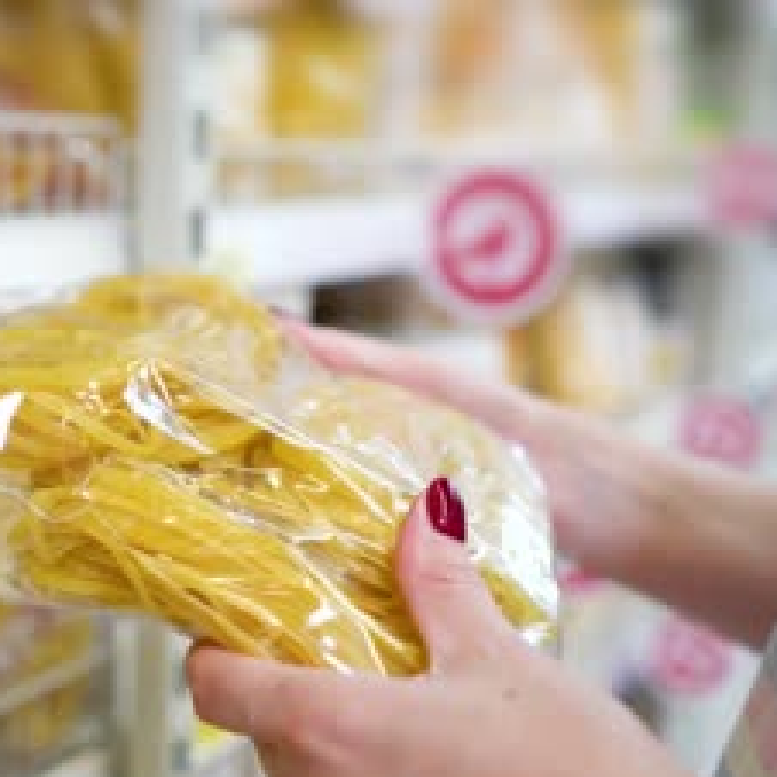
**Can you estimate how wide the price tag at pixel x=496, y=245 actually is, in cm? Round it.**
Around 9 cm

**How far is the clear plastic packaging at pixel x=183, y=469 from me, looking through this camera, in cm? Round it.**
Around 76 cm

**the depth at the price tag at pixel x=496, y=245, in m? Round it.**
Around 1.22 m

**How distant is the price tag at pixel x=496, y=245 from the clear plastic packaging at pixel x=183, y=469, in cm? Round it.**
Around 51 cm

